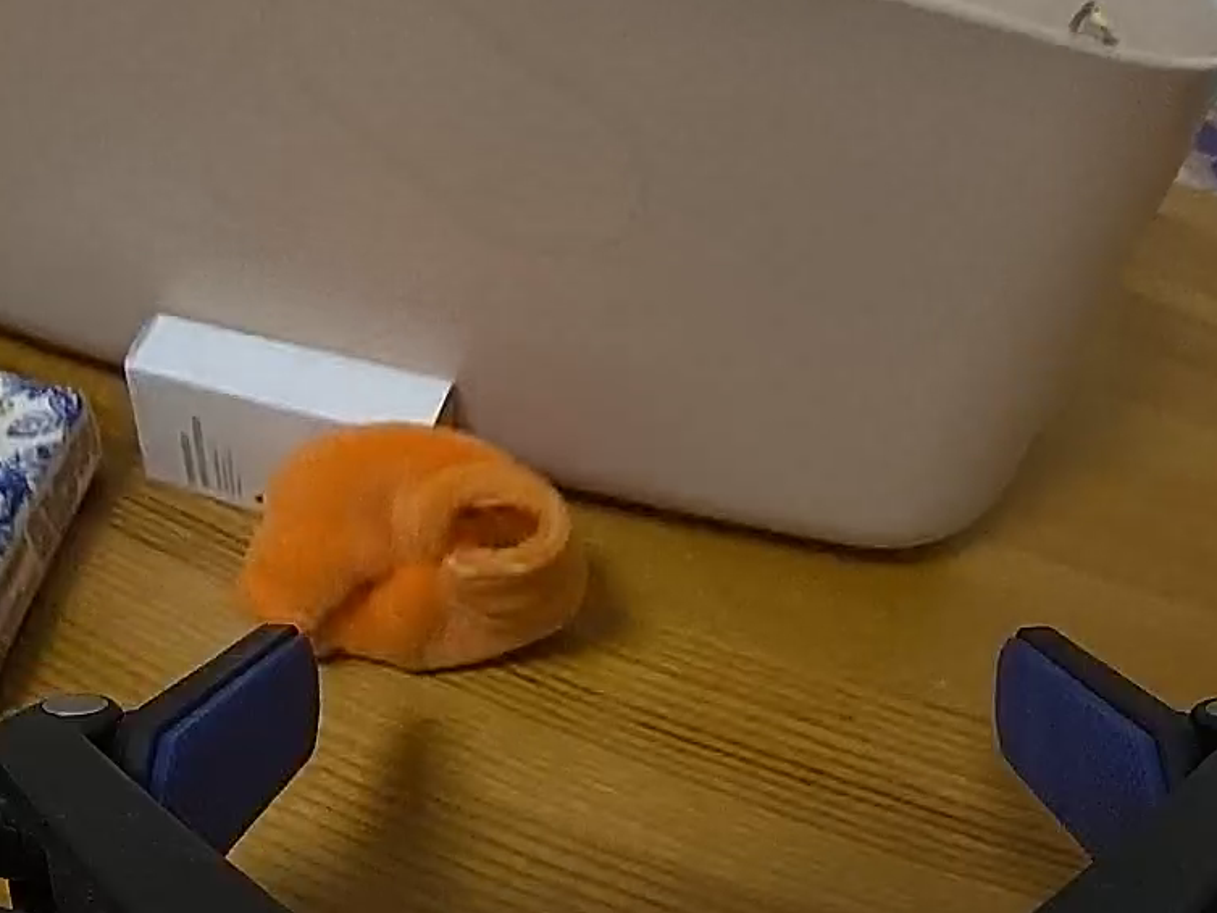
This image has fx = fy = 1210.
If a printed copy of the photo were rotated by 180 degrees once, where would the orange sock seen at (423, 549) be, left or right? right
If you covered the half of the photo that doesn't show the orange sock seen at (423, 549), which half would stay visible, left or right? left
Bucketing x into two bins where bin 0 is the right half, which does the part of the small white box seen at (278, 418) fall in, column 0 or column 1? column 1
